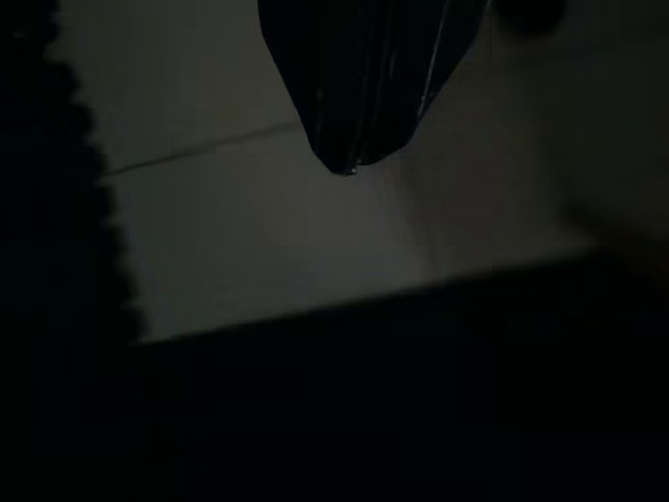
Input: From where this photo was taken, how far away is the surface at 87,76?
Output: 0.772m
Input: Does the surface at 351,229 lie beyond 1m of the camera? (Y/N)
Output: N
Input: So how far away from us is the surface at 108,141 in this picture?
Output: 0.785m
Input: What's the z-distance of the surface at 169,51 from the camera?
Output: 0.748m
